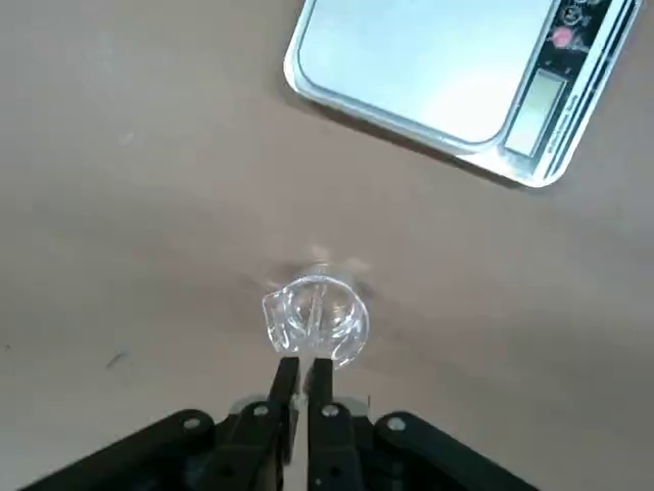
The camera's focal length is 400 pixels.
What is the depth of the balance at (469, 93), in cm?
26.7
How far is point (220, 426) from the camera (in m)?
0.11
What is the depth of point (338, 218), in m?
0.30
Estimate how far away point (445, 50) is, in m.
0.25
